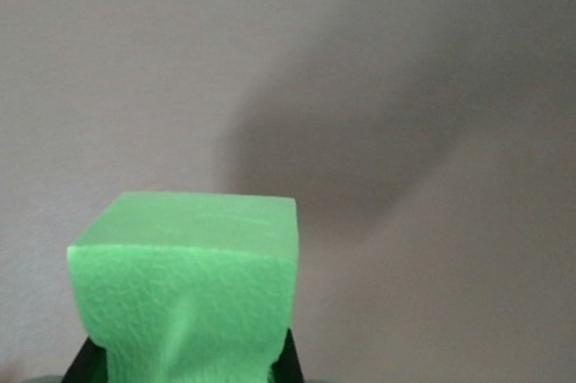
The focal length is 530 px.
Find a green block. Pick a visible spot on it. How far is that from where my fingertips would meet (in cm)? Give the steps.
Where the fingertips would meet: at (191, 370), depth ≈ 16.4 cm
Green block: at (185, 275), depth ≈ 13.2 cm
Forward = object depth − fingertip depth = 13.2 − 16.4 = -3.2 cm
Right of the fingertips ≈ 0.1 cm
Down from the fingertips ≈ -3.6 cm
Straight-line distance = √(forward² + right² + down²) = √((-3.2)² + 0.1² + (-3.6)²) = 4.8 cm
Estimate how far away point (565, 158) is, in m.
0.23
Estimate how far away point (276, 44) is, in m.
0.24
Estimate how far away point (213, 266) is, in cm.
13.1
